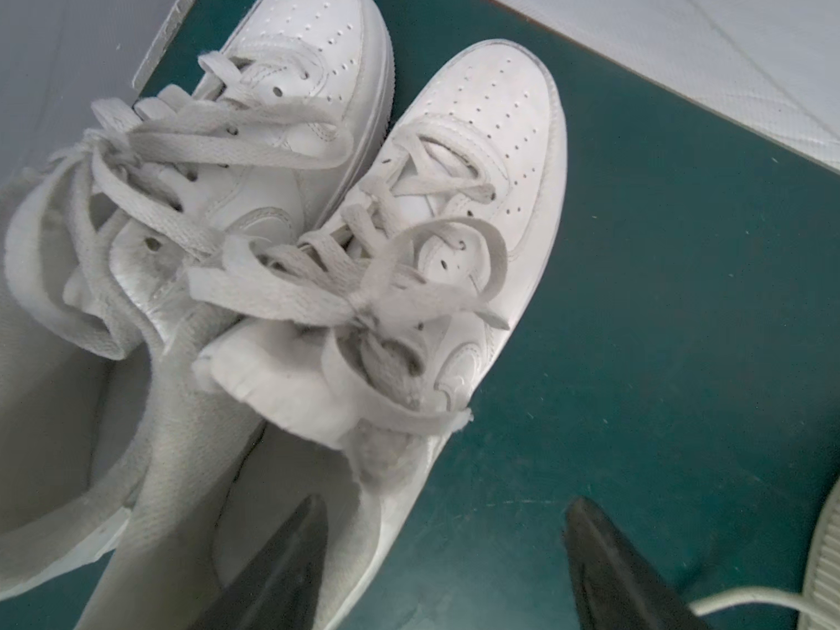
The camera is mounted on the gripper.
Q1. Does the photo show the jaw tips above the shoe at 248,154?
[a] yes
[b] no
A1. [b]

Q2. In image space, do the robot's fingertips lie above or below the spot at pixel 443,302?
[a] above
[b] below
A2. [b]

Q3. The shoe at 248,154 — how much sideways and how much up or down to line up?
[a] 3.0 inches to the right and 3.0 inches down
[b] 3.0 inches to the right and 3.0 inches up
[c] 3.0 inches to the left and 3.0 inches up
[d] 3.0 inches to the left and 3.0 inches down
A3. [c]

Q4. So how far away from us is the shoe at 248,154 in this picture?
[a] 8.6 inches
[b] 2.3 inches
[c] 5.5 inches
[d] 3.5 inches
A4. [c]

